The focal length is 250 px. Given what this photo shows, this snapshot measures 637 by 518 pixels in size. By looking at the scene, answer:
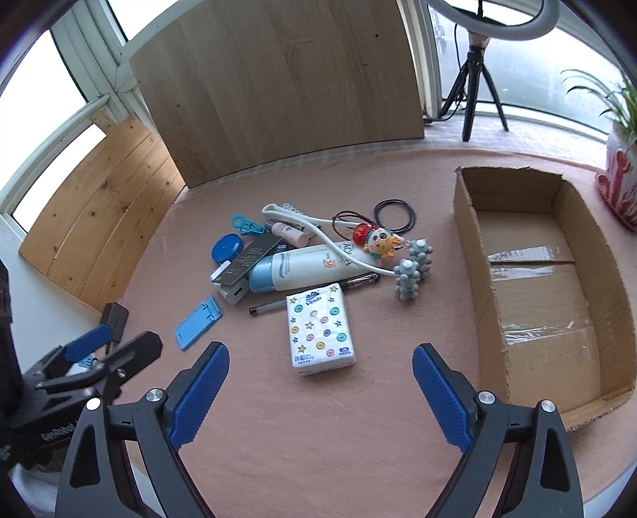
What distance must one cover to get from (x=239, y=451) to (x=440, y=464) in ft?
0.62

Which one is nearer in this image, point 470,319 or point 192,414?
point 192,414

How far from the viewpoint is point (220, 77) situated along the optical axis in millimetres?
325

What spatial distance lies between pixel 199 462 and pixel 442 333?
290 mm

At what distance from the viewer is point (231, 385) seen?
0.764 ft

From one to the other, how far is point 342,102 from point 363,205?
0.708 feet

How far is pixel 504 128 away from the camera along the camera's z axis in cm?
34.0

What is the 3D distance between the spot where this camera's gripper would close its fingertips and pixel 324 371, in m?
0.10

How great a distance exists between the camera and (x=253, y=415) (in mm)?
209

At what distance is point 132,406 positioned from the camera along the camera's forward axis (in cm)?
5.6

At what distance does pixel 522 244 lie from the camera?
0.21 meters

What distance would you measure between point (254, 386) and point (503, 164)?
0.47m

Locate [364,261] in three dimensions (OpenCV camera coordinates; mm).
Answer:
(45, -14, 246)

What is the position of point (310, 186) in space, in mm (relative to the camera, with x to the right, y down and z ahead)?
(-14, -142, 371)

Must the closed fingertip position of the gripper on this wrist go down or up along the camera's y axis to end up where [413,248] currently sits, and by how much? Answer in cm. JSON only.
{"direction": "up", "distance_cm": 6.2}

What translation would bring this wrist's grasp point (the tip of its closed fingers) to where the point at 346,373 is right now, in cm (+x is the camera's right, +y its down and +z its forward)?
(2.3, 5.1, 8.0)

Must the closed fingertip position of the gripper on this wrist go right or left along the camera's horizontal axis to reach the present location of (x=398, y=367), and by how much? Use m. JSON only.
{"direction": "right", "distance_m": 0.068}

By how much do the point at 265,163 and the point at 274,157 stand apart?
1.00 inches

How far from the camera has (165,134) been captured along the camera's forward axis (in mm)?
419

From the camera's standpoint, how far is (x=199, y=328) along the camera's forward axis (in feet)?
0.92

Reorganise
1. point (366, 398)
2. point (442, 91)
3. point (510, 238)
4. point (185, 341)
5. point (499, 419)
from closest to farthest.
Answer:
point (499, 419)
point (366, 398)
point (510, 238)
point (185, 341)
point (442, 91)

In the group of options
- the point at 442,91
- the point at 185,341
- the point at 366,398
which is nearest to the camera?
the point at 366,398

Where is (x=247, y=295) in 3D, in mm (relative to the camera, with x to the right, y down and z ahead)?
(-89, 23, 291)

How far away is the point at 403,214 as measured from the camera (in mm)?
287

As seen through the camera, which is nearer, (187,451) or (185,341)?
(187,451)

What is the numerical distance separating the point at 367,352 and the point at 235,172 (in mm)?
471

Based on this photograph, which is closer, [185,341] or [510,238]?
[510,238]
